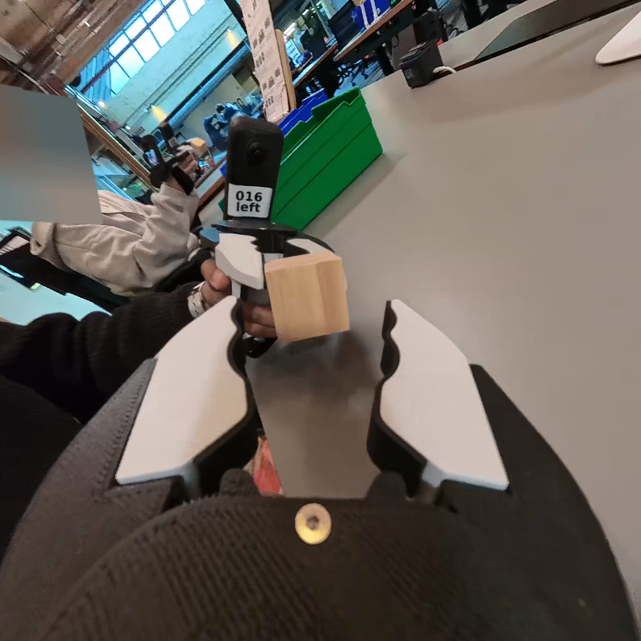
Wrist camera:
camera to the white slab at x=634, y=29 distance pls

11 in or so.

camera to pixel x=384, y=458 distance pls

3 in or so.

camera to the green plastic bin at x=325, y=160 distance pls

18 in or so.

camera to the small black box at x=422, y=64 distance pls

22 in or so.

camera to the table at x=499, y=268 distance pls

9 in or so.

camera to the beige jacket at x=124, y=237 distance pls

35 in or so.

